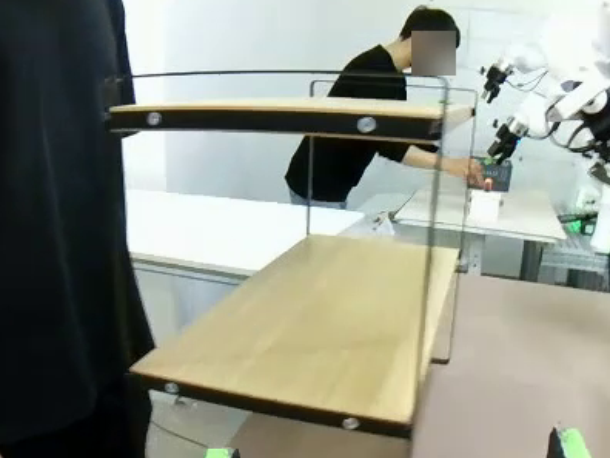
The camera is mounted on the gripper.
What's the range from the camera to pixel [490, 16]? Measure in meters. Number only.
3.01

Quick sanity check: pixel [273, 167] more than 6 m out from the camera?
no

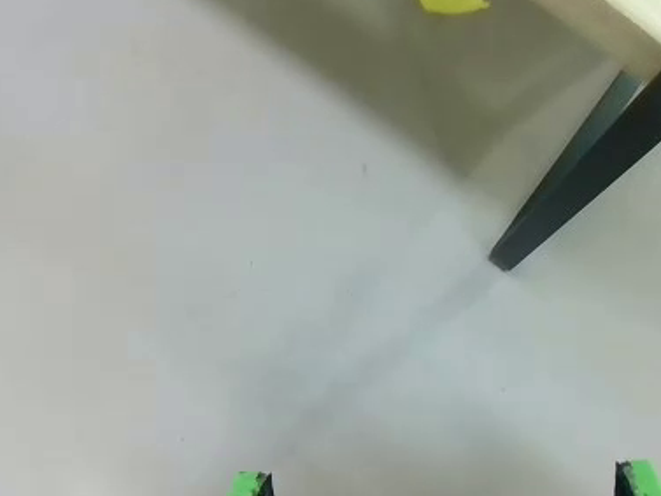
What's the range from the camera to pixel [326, 407]? Measure in meters. Number only.
0.24

Quick sanity check: pixel [507, 298] more than 0.1 m out from the camera?
yes

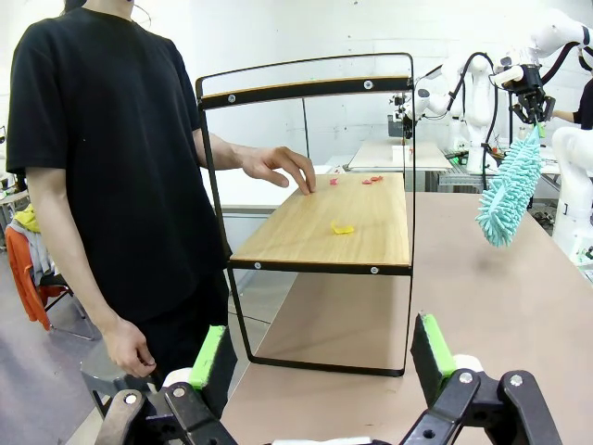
What's the range from the camera to pixel [377, 290]? Measure in meters. Number only.
0.57

Quick sanity check: pixel [244, 391] more than 0.6 m out from the camera?
no

